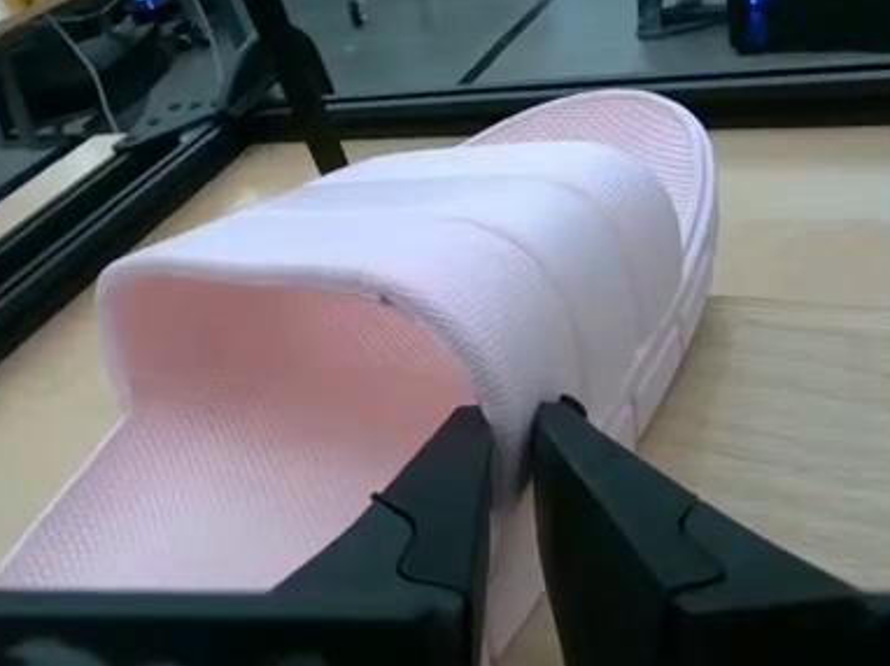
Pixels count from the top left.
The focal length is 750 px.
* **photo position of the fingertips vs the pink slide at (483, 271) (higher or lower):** lower
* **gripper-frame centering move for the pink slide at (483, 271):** left: 3 mm, up: 21 mm
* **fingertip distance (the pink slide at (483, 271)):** 24 mm
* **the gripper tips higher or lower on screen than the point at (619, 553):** higher
